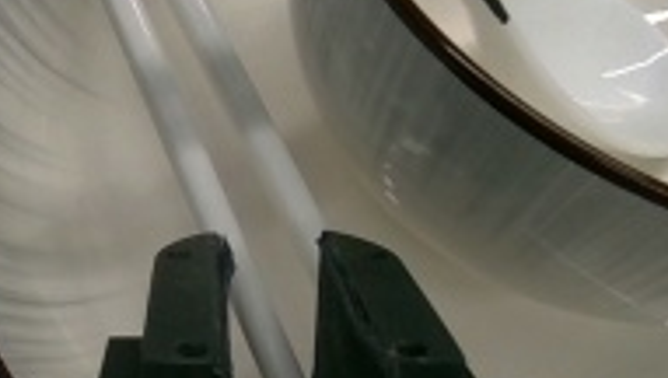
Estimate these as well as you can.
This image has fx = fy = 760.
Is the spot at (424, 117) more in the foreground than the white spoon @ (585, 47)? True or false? true
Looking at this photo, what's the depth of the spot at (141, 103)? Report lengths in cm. 15.2 centimetres
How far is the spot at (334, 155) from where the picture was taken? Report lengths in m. 0.158 metres
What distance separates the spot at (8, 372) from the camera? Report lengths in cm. 9.6 centimetres
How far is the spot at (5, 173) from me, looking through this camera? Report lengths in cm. 12.5 centimetres
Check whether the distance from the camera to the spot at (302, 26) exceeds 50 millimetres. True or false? true
